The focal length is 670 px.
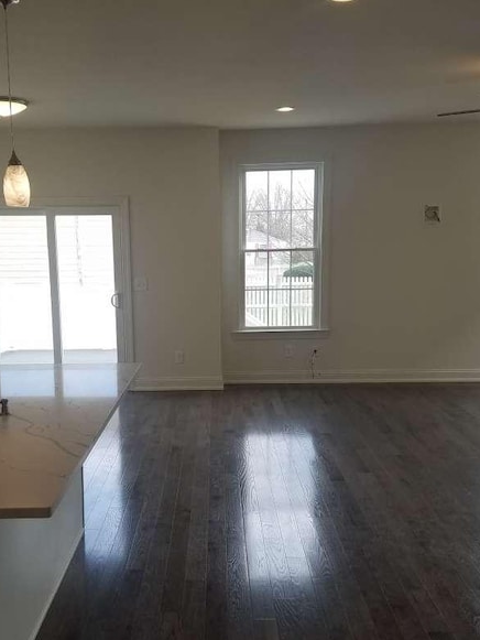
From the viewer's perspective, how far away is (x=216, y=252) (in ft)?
22.4

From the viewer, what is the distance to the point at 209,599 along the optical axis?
2882 millimetres

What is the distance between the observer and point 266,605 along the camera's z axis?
2.83m

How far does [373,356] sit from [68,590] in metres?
4.94

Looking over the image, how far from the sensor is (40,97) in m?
5.11

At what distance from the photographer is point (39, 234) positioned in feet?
22.3

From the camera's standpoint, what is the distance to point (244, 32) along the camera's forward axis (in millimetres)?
3655

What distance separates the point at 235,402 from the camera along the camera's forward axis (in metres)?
6.47

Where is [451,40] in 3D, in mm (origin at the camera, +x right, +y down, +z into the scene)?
(1214, -1604, 3964)

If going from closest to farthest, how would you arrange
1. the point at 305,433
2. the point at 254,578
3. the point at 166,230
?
the point at 254,578
the point at 305,433
the point at 166,230

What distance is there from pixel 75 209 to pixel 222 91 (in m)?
2.32

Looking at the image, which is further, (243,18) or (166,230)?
(166,230)

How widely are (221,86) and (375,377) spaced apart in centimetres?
369

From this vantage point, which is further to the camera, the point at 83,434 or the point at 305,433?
the point at 305,433

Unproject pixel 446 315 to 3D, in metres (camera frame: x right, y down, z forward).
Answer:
(2.19, -0.04, 7.20)

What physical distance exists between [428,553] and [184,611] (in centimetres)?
129

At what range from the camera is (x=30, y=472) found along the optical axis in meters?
1.92

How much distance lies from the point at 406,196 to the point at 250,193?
63.9 inches

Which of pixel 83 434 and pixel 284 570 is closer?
pixel 83 434

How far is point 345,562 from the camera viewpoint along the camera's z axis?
3216 mm

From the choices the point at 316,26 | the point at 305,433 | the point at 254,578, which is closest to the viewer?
the point at 254,578

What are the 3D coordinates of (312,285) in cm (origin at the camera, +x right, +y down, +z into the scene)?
(77, -36, 725)

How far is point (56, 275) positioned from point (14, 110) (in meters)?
2.55
